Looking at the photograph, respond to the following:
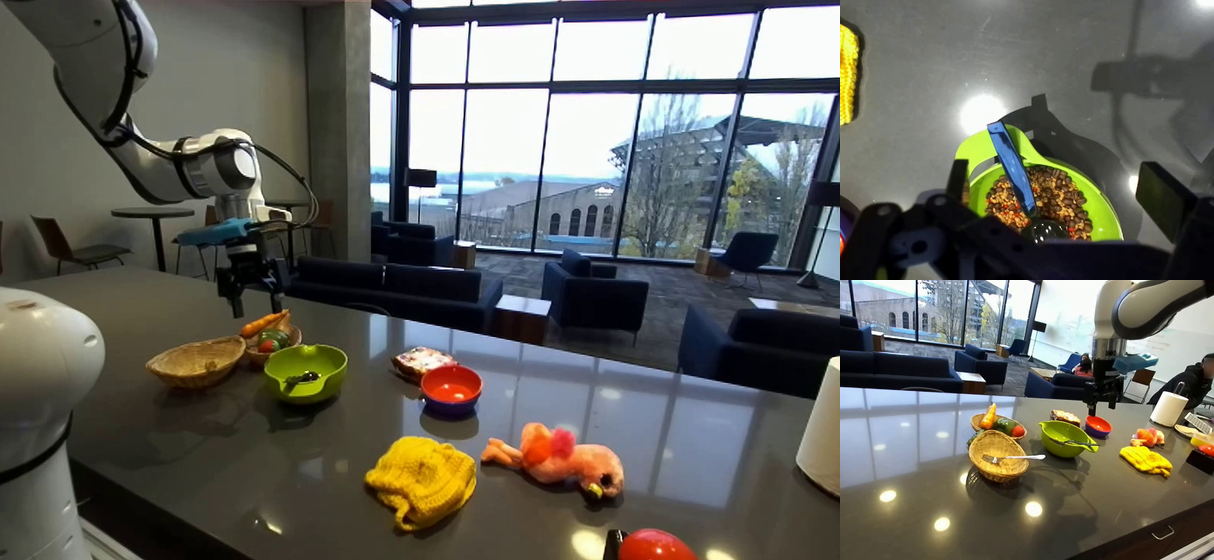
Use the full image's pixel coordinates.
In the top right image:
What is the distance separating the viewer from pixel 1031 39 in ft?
1.255

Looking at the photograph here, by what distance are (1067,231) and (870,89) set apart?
326mm

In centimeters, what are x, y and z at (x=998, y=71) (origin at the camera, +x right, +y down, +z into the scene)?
(-3.7, -8.6, 39.5)

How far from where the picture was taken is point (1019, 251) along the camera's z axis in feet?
0.274

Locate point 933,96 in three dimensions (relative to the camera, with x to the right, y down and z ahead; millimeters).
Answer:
(-126, -58, 412)

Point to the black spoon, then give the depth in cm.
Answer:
(1015,171), 31.9 cm

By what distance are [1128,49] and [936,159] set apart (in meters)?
0.281

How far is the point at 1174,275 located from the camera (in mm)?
77

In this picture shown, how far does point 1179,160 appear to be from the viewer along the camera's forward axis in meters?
0.393

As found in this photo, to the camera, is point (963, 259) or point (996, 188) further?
point (996, 188)

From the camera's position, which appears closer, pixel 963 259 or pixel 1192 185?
pixel 963 259

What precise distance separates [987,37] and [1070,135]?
0.160m

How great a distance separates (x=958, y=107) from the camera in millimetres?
411

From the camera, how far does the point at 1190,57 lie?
36.7cm

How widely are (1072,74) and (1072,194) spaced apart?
0.146 meters

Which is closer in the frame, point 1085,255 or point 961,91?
point 1085,255

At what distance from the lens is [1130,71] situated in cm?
37.8

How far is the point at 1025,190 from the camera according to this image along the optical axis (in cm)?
33.6
